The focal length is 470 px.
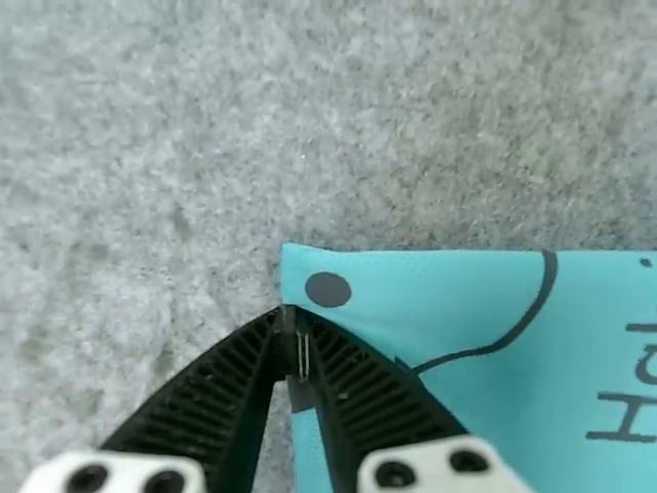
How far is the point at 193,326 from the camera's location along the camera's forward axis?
5.62 inches

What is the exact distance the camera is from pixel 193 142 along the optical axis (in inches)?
5.39

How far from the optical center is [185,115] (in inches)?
5.36

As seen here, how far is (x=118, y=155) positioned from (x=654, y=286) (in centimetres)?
15.6

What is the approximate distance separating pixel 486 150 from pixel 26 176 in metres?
0.135

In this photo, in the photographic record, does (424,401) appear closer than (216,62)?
Yes

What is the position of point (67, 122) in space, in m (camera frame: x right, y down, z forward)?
(-0.073, -0.035, 0.137)

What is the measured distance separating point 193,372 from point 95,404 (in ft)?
0.227

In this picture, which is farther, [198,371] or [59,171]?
[59,171]

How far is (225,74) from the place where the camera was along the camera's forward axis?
135 mm

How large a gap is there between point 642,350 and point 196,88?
0.480ft

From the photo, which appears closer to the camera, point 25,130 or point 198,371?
point 198,371

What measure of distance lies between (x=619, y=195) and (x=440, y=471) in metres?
0.105

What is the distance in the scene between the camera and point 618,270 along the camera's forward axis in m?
0.130

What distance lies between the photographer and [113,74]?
135 millimetres

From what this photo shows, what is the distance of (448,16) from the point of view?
13.2 centimetres

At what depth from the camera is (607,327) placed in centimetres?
13.1

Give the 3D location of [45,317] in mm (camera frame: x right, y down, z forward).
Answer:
(-83, 23, 142)

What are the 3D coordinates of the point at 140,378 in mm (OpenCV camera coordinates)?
(-55, 42, 145)

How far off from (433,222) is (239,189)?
58 mm

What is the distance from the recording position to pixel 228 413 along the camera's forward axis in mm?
88
